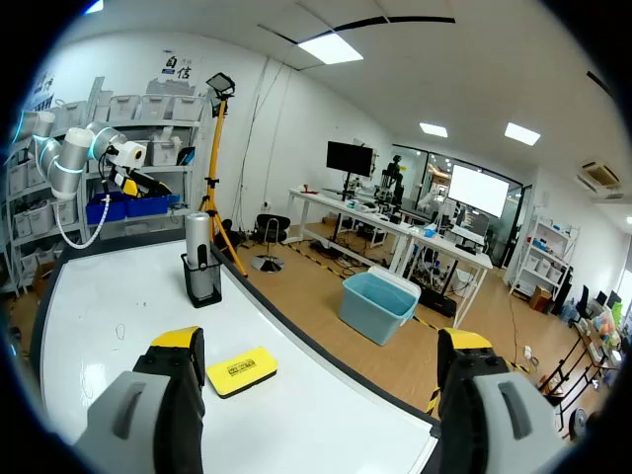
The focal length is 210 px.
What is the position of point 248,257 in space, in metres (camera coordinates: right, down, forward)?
(-0.833, 0.175, 2.275)

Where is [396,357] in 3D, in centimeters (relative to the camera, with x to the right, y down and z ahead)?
(54.1, 83.5, 126.1)

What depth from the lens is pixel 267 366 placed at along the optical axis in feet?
0.881

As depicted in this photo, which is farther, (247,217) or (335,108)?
(335,108)

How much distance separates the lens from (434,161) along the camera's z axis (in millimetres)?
4744

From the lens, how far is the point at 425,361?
1.218 meters

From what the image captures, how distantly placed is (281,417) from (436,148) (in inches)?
238.86

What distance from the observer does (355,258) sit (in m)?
2.558

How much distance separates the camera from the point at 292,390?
26.0 centimetres

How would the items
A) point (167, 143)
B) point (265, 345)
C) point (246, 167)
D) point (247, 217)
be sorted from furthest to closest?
1. point (247, 217)
2. point (246, 167)
3. point (167, 143)
4. point (265, 345)

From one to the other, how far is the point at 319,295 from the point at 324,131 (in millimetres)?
2840

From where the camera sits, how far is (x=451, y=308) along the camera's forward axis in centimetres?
185.7

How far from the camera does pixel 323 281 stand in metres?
2.117

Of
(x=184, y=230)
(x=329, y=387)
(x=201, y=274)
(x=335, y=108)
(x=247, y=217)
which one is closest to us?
(x=329, y=387)

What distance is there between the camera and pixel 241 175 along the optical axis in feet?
8.310

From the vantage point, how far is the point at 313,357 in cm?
33.3

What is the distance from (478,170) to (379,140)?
2.759 metres

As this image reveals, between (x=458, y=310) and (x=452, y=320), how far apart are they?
0.130 metres

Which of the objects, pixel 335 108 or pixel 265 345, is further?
pixel 335 108

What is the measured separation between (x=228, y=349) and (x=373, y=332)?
4.304ft

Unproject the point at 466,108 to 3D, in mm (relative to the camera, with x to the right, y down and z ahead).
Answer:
(2294, -2112, 2162)

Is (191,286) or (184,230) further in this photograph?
(184,230)

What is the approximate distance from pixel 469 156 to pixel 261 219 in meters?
5.353
